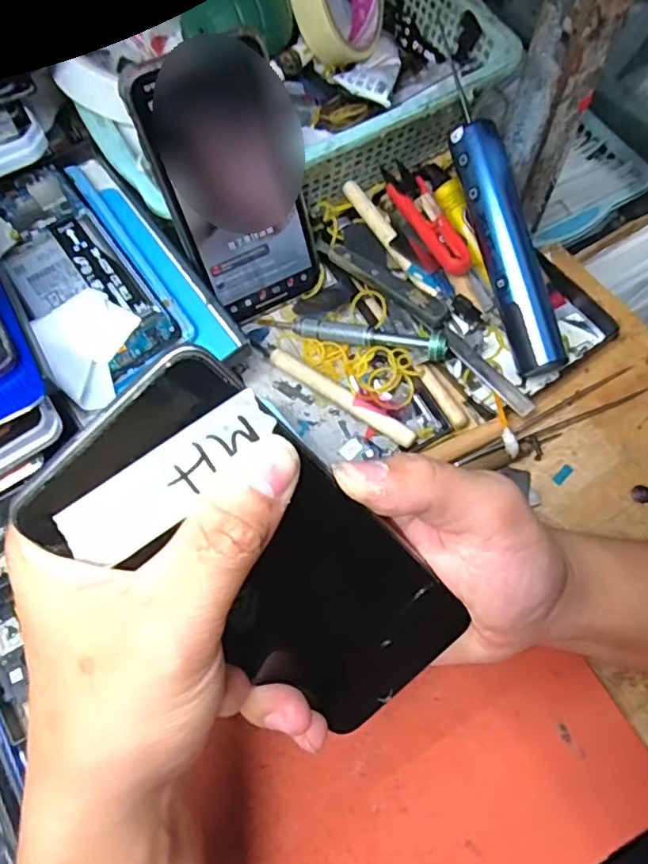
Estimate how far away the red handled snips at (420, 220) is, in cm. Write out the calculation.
Edges: (396, 163), (469, 272)
True size across the line of sight ~ 8.5 cm
Apparent size = sqrt((469 - 396)**2 + (272 - 163)**2) = 131 px
Focal length ~ 590 px
Distance from the camera = focal length * true size / apparent size = 590 * 8.5 / 131 = 38.3 cm
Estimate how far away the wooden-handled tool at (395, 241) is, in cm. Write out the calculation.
Edges: (343, 186), (448, 296)
True size across the line of sight ~ 10.0 cm
Apparent size = sqrt((448 - 343)**2 + (296 - 186)**2) = 152 px
Distance from the camera = focal length * true size / apparent size = 590 * 10.0 / 152 = 38.8 cm
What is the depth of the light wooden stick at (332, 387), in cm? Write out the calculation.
Edges: (248, 338), (414, 443)
True size across the line of sight ~ 11.9 cm
Apparent size = sqrt((414 - 248)**2 + (443 - 338)**2) = 196 px
Distance from the camera = focal length * true size / apparent size = 590 * 11.9 / 196 = 35.8 cm
